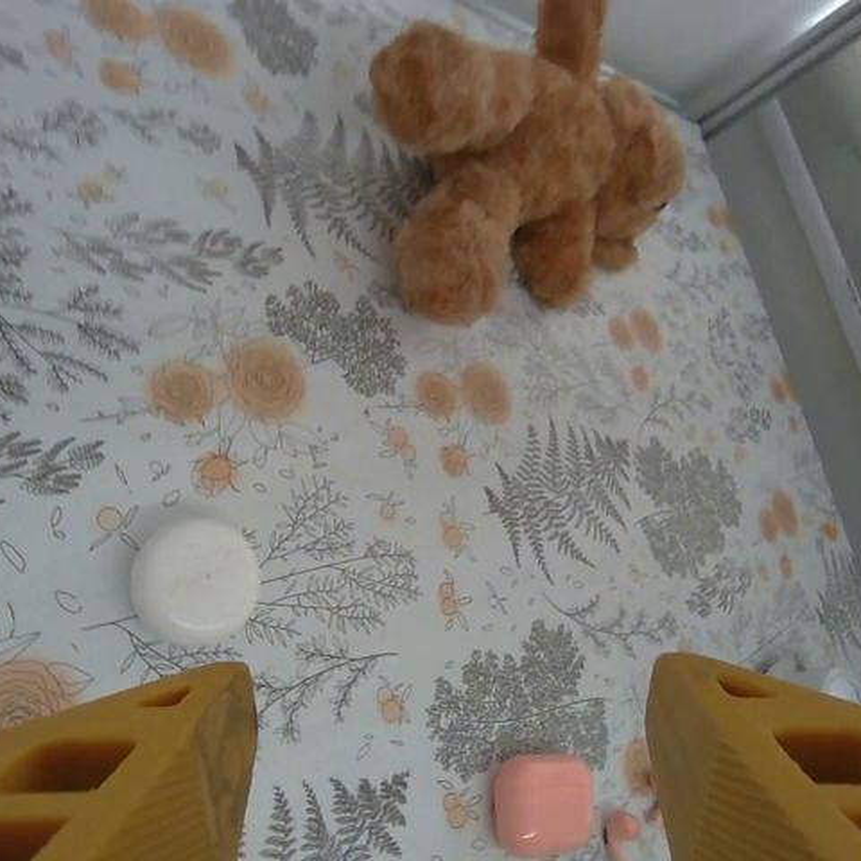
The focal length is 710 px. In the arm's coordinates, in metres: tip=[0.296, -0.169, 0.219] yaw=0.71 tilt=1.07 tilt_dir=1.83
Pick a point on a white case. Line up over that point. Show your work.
White case: pixel (194, 580)
Going straight down, the gripper lands at: (77, 753)
Error right in the picture ≈ 0.025 m
Error up in the picture ≈ 0.060 m
Picture right, in the arm's axes = (cos(yaw), sin(yaw)) = (cos(0.71), sin(0.71)) = (0.758, 0.652)
Picture up, in the arm's axes = (-sin(yaw), cos(yaw)) = (-0.652, 0.758)
Move = error right × picture right + error up × picture up = 0.025 × (0.758, 0.652) + 0.060 × (-0.652, 0.758) = (-0.020, 0.062) m
Target = tip + move = (0.296, -0.169) + (-0.020, 0.062) = (0.276, -0.107) m
Length of the move = √((-0.020)² + 0.062²) = 0.065 m
Lined up before the move (within 0.02 m)? 0.065 ≥ 0.02, so no
